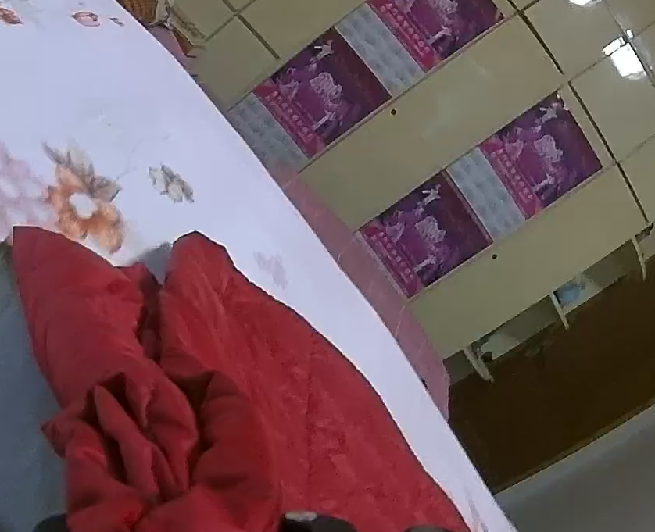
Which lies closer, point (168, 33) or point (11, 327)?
point (11, 327)

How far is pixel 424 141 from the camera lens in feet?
7.983

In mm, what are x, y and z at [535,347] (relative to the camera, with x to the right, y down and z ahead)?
(1179, 411, 3102)

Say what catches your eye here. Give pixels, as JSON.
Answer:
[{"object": "red quilted garment", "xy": [291, 401]}]

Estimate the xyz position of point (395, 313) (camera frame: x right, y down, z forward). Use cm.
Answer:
(22.8, 15.4, 195.3)

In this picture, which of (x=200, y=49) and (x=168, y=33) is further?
(x=200, y=49)

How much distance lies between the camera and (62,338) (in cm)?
15.1

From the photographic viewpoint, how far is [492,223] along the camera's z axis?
2502 mm

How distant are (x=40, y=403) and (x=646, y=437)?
145.08 inches

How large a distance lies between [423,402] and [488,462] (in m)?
3.058

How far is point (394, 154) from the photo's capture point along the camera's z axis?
8.098 feet

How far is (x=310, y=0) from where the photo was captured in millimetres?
2295

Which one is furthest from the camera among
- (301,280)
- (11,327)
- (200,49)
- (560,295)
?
(560,295)

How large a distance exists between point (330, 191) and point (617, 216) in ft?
4.320

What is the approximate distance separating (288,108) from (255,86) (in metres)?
0.169

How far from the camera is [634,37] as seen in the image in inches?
84.19

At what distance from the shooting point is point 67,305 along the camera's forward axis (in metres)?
0.161

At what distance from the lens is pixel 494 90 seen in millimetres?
2327
